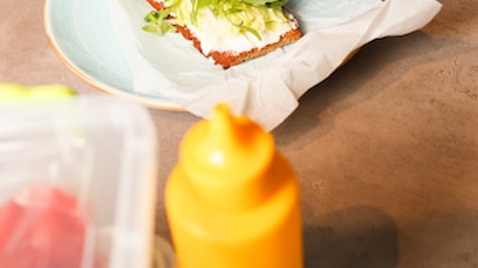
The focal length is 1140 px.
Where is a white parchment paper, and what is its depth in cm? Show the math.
Position in the image: (260, 74)
Edge pixels: (122, 44), (433, 17)
Apparent size = sqrt((433 - 122)^2 + (44 - 17)^2) = 312 px
True size: about 23.7 cm
Depth = focal length * true size / apparent size = 1140 * 23.7 / 312 = 86.6 cm
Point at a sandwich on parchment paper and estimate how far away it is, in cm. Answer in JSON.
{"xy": [213, 4], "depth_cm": 91.0}
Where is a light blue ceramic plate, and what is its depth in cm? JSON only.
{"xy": [99, 36], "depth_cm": 91.2}
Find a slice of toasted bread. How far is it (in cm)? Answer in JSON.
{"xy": [235, 51], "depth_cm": 89.5}
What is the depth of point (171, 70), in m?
0.889
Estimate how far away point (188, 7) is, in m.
0.915
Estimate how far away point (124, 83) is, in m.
0.865
